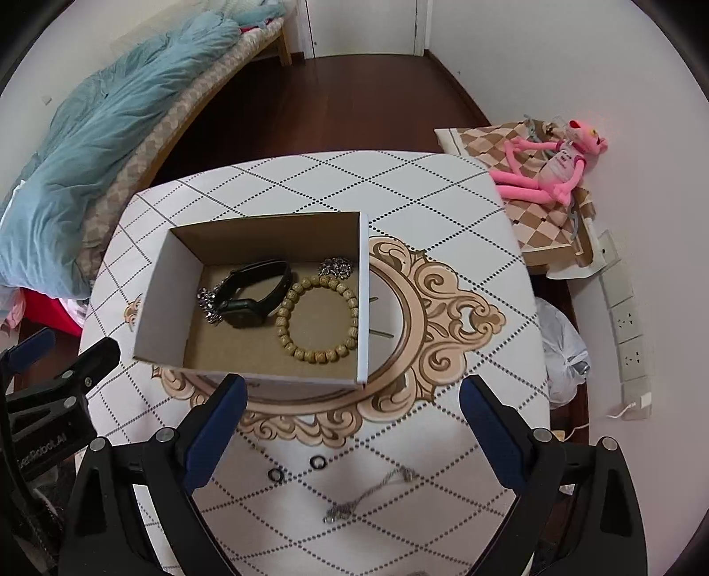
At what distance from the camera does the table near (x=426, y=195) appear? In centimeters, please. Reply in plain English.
28.3 cm from the camera.
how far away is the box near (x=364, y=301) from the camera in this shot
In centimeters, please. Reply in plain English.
Somewhere near 16.3 cm.
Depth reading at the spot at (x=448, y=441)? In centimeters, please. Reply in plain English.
Depth: 19.1 cm.
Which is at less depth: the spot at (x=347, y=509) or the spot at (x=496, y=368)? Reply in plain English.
The spot at (x=347, y=509), I think.
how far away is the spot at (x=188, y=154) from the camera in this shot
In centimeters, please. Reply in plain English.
It's about 105.7 cm away.
